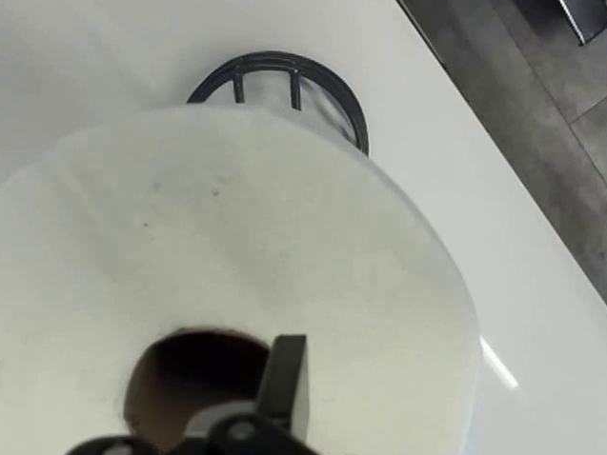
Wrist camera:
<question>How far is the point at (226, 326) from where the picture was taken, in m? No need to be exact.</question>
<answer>0.19 meters.</answer>
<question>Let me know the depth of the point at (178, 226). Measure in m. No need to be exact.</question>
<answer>0.19 meters.</answer>
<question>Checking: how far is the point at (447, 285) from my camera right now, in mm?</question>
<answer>190 millimeters.</answer>
